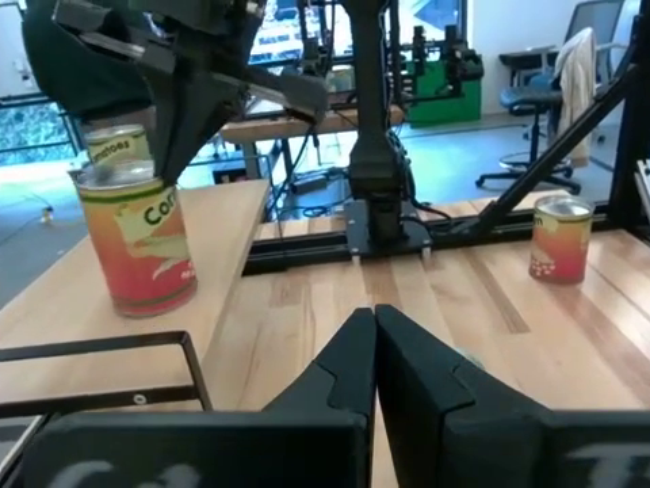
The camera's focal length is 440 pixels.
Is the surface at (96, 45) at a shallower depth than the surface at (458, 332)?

Yep.

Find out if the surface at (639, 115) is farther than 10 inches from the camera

Yep.

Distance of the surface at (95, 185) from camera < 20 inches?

Yep.

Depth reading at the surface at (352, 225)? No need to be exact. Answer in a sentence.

The z-distance from the camera to the surface at (352, 225) is 29 inches.

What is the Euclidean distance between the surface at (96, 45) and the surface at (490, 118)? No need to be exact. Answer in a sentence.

The surface at (490, 118) lies at a distance from the surface at (96, 45) of about 203 inches.

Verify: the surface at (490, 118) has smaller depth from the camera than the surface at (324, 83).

Nope.

